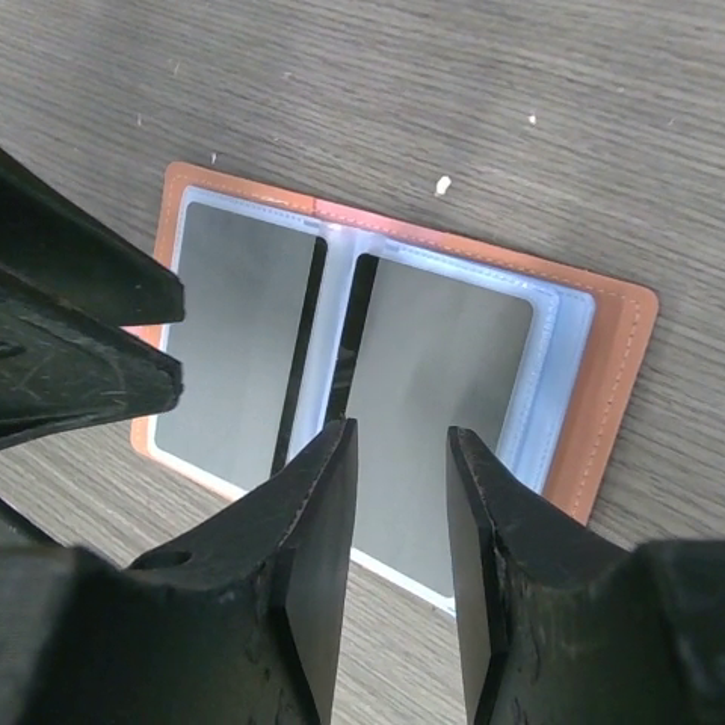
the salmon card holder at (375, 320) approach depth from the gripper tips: 1.8 inches.
